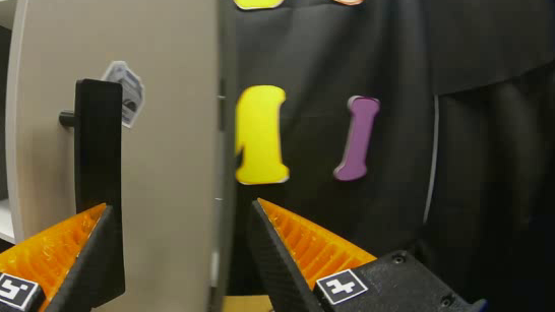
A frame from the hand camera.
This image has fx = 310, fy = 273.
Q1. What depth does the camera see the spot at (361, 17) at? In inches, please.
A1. 34.5in

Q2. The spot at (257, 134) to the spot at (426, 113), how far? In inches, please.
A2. 24.9in

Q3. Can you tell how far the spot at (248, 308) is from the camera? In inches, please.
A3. 27.1in

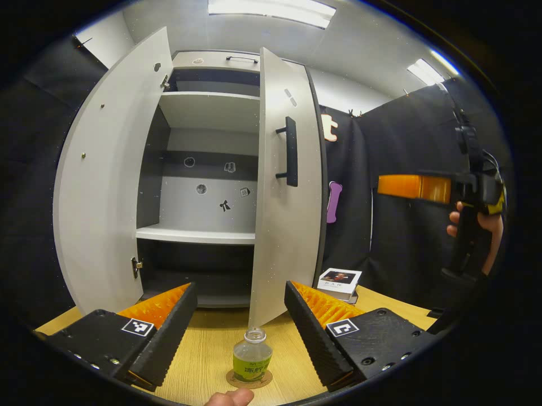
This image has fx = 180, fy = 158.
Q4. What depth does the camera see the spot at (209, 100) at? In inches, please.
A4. 17.5in

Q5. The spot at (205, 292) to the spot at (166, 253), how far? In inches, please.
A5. 10.1in

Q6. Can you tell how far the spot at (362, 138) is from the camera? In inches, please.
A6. 52.5in

